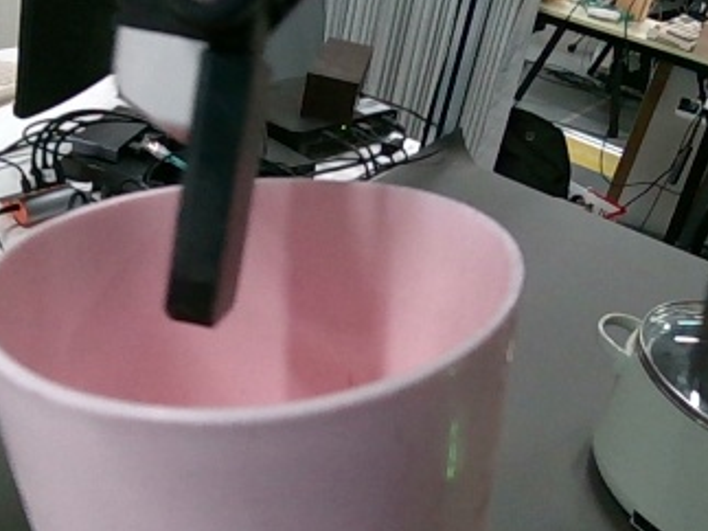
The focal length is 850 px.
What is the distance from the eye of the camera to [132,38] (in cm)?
12.3

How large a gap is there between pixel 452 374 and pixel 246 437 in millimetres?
22

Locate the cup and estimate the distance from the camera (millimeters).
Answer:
(268, 492), 82 millimeters

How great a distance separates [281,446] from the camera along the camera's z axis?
3.13 inches

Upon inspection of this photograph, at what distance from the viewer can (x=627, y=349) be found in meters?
0.744

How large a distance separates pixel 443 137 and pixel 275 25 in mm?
1300

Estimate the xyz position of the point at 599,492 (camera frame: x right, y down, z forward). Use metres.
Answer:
(0.220, 0.204, 0.757)

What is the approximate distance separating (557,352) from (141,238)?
863 millimetres

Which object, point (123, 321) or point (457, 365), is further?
point (123, 321)

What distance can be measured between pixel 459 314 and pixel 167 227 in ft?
0.159

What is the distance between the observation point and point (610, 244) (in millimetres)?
1240

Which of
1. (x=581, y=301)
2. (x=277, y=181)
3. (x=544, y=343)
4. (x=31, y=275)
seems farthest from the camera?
(x=581, y=301)

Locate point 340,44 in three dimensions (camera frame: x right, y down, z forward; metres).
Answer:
(-0.023, -0.370, 1.448)

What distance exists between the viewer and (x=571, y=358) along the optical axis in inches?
37.24

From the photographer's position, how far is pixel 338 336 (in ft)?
0.485

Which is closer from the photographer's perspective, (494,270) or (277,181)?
(494,270)

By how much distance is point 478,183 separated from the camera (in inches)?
52.83

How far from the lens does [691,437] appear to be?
2.145ft
